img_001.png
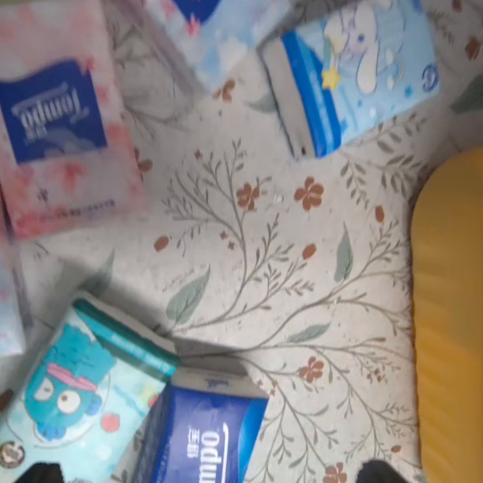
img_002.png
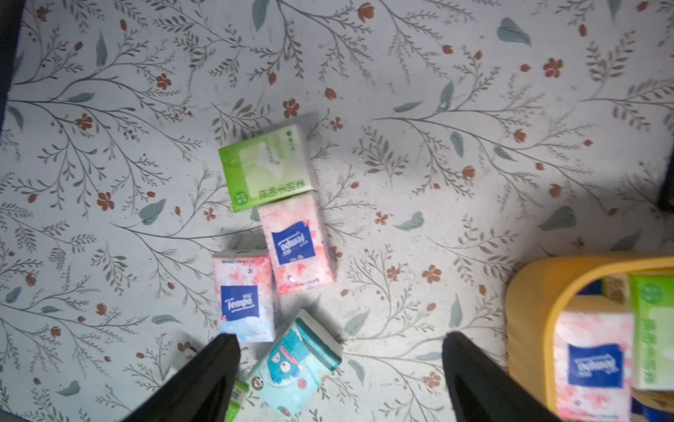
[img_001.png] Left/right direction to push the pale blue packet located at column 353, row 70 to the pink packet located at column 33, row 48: left.
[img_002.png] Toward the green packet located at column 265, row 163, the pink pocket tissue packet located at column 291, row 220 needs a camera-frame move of 2.2 cm left, 4.5 cm up and 0.1 cm back.
